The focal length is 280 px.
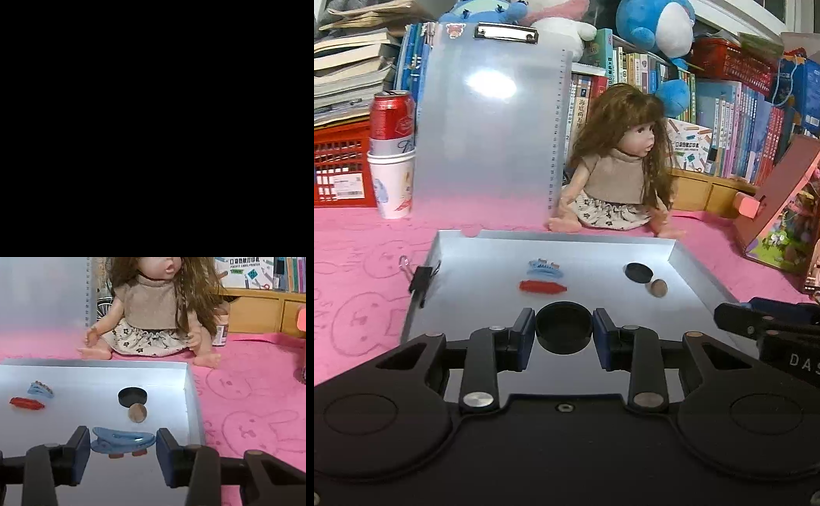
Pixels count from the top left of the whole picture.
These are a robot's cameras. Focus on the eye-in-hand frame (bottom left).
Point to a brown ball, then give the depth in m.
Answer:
(137, 413), 0.285 m

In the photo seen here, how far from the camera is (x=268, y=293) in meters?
0.466

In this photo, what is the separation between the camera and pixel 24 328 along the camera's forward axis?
1.450 ft

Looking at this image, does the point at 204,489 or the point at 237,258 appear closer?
the point at 204,489

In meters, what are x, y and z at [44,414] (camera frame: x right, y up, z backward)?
(-0.119, -0.038, -0.291)

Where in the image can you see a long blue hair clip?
(123,439)

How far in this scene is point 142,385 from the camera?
346 millimetres

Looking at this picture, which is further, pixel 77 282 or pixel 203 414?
pixel 77 282

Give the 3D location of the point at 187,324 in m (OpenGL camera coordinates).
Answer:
(0.052, 0.083, -0.403)

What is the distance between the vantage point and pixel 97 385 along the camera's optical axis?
0.345 meters

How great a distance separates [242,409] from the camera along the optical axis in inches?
12.29

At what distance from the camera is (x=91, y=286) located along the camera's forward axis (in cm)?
42.7

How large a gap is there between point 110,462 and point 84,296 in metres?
0.294

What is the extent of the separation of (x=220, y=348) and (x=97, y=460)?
11.91 inches

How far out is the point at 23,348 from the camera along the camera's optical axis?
44.5 centimetres

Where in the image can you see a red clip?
(26,404)

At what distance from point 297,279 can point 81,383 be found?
1.442ft

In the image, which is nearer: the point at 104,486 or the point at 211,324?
the point at 104,486

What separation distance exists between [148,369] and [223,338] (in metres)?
0.182

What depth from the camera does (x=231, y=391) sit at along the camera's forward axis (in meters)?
0.346
